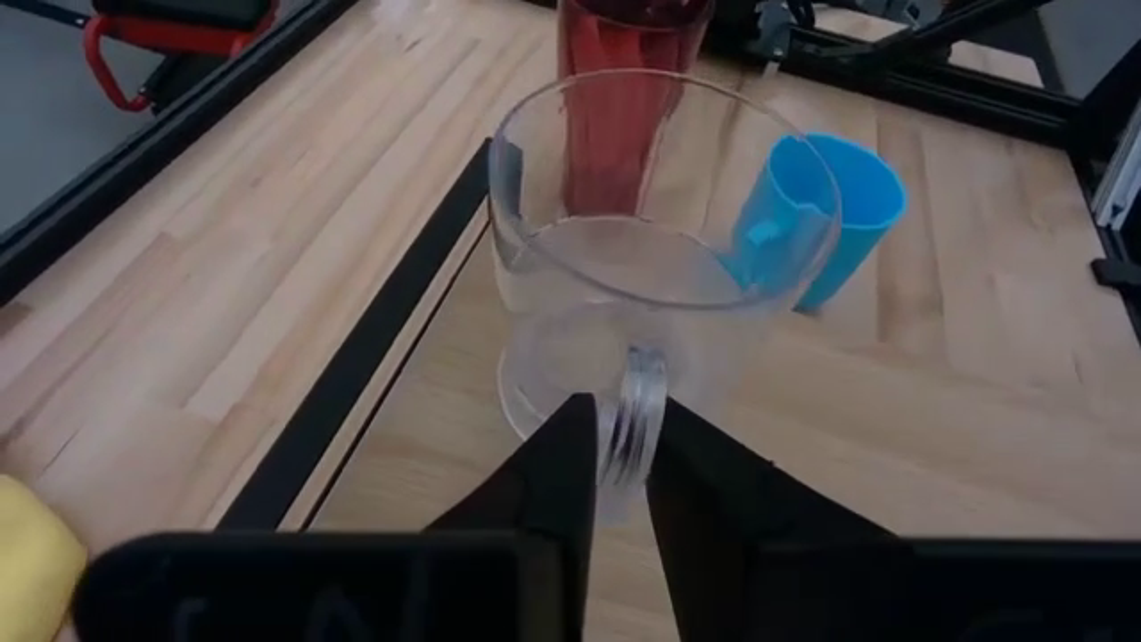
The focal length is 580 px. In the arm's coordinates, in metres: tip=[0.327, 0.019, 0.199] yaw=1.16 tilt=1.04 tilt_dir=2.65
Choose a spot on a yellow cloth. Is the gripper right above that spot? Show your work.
Yellow cloth: at (41, 550)
Spot straight below the gripper: below the image
Offset right in the image ~ -0.227 m
Offset up in the image ~ 0.032 m
Image right, in the arm's axes = (cos(yaw), sin(yaw)) = (cos(1.16), sin(1.16)) = (0.399, 0.917)
Image up, in the arm's axes = (-sin(yaw), cos(yaw)) = (-0.917, 0.399)
Move = offset right * image right + offset up * image up = -0.227 * (0.399, 0.917) + 0.032 * (-0.917, 0.399) = (-0.120, -0.195) m
Target = tip + move = (0.327, 0.019) + (-0.120, -0.195) = (0.207, -0.176) m
Length of the move = sqrt((-0.120)**2 + (-0.195)**2) = 0.229 m
Lined up (within 0.02 m)? 0.229 >= 0.02, so no
